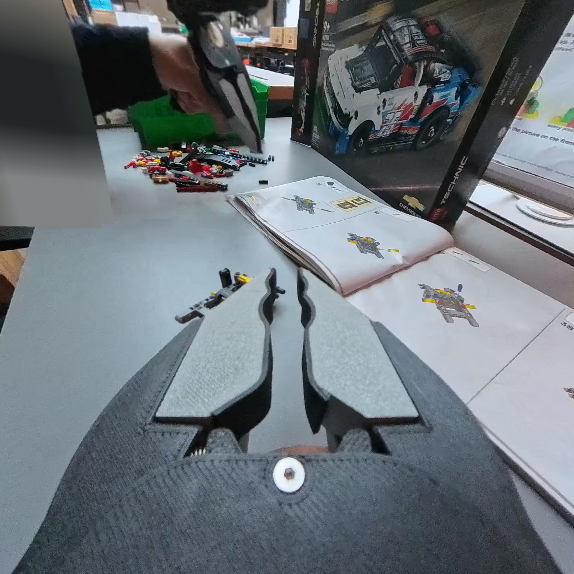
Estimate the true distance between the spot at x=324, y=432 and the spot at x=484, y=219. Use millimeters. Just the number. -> 410
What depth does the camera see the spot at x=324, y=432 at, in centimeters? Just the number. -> 16.7
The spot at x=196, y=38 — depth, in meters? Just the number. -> 0.330
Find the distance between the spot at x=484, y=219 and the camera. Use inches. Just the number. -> 15.7
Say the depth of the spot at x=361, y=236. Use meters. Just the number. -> 0.336
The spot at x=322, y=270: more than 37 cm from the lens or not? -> no
